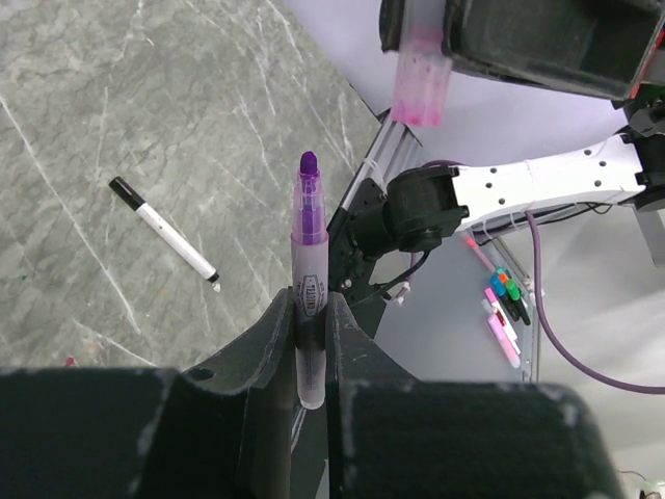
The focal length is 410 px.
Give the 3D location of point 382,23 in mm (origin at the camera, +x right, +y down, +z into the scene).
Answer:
(11, -51, 90)

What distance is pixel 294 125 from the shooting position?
531 millimetres

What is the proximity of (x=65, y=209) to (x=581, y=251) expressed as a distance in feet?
3.128

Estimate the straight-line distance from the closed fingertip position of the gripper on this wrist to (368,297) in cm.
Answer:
36.3

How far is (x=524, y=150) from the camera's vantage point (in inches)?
27.04

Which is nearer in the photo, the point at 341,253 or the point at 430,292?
the point at 341,253

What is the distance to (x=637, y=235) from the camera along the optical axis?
2.695 ft

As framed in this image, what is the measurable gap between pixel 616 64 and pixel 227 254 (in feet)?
1.139

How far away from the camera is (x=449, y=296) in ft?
2.177

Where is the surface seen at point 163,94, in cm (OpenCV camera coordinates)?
(-17.0, -16.0, 40.9)

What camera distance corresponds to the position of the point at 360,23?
2.067 feet

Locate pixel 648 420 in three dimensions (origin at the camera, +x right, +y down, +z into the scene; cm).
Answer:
(100.1, 53.0, 126.8)

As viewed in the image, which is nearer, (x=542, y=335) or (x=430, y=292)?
(x=430, y=292)

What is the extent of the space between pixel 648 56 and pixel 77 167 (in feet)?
1.212

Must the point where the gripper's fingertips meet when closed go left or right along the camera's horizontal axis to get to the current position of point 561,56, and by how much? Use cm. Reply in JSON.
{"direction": "right", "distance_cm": 6.8}

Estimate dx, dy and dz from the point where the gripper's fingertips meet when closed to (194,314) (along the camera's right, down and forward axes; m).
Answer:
(-0.116, 0.038, 0.215)

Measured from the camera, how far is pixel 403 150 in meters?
0.704

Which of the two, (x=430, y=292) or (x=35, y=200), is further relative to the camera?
(x=430, y=292)

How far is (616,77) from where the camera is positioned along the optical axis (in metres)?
0.118

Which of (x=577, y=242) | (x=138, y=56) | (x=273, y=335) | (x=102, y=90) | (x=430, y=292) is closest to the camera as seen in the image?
(x=273, y=335)

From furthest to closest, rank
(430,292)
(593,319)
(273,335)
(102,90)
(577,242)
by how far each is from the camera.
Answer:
(593,319), (577,242), (430,292), (102,90), (273,335)

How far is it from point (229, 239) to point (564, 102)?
1.791 feet

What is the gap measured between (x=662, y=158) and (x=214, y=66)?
0.490m

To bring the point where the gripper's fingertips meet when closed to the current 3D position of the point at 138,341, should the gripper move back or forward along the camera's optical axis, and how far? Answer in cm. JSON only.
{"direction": "forward", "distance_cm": 17.6}

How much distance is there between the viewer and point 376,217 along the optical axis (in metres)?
0.491

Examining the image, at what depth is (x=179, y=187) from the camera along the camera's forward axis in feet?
1.278

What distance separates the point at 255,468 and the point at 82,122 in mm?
372
